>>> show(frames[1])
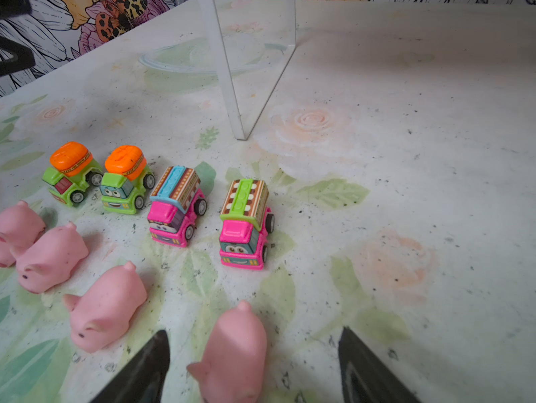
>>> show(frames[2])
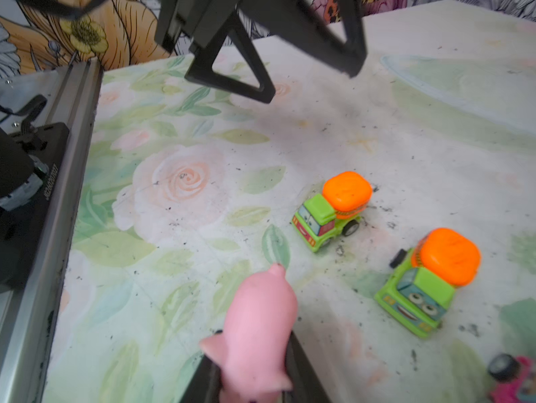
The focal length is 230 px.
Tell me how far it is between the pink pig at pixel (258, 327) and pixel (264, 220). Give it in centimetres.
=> 10.2 cm
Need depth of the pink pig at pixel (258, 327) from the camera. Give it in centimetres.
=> 8.0 cm
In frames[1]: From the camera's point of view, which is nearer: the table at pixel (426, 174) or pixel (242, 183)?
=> pixel (242, 183)
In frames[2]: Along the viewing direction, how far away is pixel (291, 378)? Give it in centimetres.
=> 6.9 cm
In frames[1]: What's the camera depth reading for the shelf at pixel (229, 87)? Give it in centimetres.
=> 19.0 cm
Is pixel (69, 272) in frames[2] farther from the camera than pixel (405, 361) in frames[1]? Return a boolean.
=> true
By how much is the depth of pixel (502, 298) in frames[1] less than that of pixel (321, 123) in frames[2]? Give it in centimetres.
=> 12.9 cm
